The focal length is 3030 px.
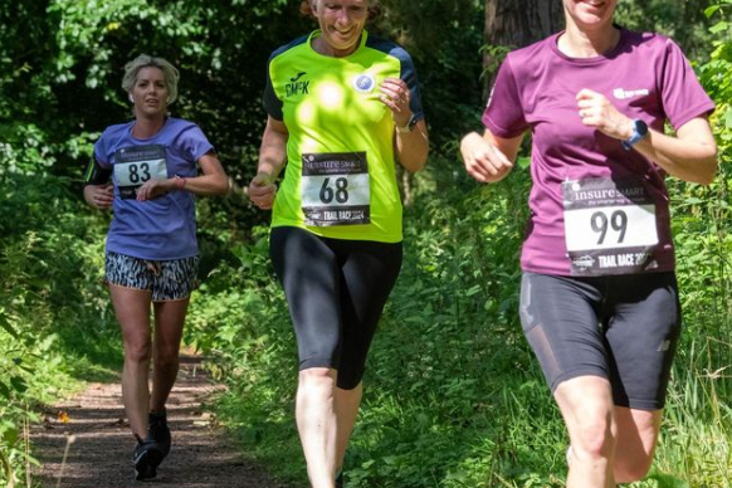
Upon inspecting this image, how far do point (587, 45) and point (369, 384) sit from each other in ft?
28.4

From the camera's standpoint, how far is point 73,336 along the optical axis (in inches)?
1406

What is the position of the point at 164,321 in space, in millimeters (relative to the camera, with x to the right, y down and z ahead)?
(-1121, 430, 16790)

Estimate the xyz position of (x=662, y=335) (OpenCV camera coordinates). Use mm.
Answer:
(901, 278, 9228)

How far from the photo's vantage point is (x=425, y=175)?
3760 centimetres

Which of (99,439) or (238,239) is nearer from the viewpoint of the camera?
(99,439)

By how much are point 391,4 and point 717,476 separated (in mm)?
29078

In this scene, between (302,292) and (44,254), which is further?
(44,254)

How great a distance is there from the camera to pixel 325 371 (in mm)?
11823

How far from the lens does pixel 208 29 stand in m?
50.6

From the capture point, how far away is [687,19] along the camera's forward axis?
1703 inches

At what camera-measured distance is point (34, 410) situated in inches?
873

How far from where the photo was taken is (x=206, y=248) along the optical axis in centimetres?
5552

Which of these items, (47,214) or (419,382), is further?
(47,214)

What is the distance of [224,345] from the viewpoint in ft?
80.6

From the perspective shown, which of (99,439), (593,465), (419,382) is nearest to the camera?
(593,465)

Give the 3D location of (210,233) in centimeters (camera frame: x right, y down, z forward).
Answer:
(-304, -21, 5911)

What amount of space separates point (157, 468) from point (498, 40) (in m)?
10.0

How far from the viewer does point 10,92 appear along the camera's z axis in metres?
51.1

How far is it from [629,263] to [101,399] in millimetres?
17762

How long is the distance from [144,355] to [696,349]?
14.2 feet

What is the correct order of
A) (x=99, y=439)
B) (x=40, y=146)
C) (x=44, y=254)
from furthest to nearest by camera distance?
(x=40, y=146)
(x=44, y=254)
(x=99, y=439)

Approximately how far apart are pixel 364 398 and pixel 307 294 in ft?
18.6
